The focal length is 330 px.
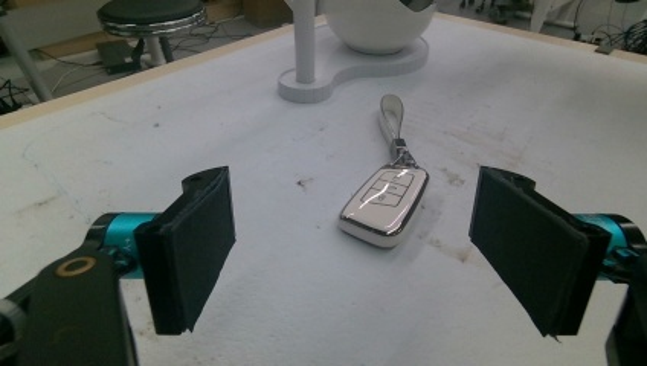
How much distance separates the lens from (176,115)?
0.31m

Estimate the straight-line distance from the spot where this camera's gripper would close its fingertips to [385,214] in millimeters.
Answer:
89

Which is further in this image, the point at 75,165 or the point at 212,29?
the point at 212,29

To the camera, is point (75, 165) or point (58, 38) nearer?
point (75, 165)

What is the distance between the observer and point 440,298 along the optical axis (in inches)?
6.91

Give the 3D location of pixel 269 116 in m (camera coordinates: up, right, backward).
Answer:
(0.062, -0.050, -0.312)

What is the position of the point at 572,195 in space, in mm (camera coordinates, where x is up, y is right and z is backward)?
(-10, 184, -240)

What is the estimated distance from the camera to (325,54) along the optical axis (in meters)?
0.40

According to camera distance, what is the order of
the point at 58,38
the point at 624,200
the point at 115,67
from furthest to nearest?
the point at 115,67 → the point at 58,38 → the point at 624,200

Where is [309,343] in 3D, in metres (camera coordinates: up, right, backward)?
(-0.077, -0.006, -0.156)

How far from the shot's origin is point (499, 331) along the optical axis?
0.16 meters

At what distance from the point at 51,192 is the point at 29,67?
5.144ft

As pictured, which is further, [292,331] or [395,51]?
[395,51]

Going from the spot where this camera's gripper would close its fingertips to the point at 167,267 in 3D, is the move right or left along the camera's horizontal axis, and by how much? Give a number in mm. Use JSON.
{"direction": "left", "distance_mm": 43}

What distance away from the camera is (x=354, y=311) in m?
0.17

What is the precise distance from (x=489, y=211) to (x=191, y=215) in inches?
3.30

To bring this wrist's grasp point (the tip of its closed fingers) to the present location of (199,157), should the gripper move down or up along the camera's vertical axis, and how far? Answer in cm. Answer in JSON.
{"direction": "up", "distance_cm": 2.6}

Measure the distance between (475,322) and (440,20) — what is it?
559 millimetres

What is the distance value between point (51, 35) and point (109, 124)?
1.54 metres

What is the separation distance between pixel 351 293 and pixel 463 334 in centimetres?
5.8

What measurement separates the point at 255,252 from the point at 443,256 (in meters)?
0.11

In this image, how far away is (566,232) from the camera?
70mm

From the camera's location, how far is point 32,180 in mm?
237

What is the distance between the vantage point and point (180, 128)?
293 millimetres

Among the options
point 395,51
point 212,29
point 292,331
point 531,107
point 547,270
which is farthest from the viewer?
point 212,29

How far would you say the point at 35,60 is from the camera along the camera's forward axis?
1805 mm

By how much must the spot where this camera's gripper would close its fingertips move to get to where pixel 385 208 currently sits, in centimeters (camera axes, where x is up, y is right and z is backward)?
(-0.9, 2.7, -8.7)
